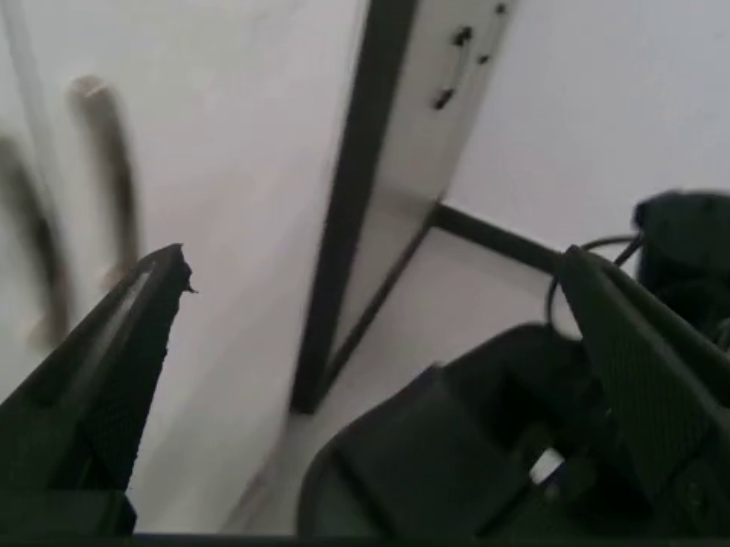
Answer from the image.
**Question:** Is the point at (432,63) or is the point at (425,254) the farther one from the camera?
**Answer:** The point at (425,254)

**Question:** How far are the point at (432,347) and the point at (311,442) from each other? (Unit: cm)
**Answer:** 31.9 cm

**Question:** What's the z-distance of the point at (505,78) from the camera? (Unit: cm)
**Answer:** 96.6 cm

